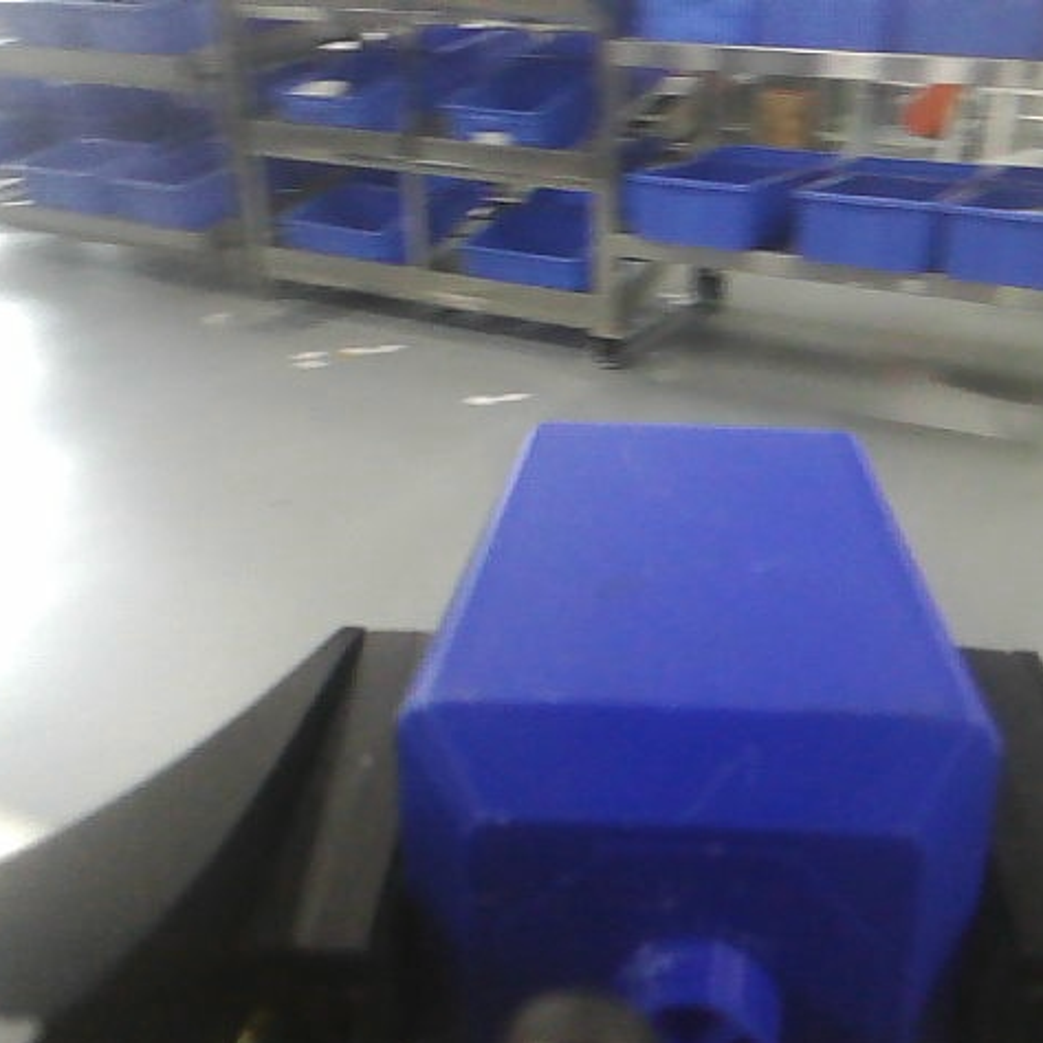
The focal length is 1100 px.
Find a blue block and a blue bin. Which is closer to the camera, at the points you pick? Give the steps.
Blue block: pixel (703, 749), depth ≈ 7.9 cm
Blue bin: pixel (535, 243), depth ≈ 333.9 cm
Comparison: 7.9 < 333.9
Closer: blue block
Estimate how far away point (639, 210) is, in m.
2.879
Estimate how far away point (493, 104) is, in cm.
324.6
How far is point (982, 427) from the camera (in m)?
2.682
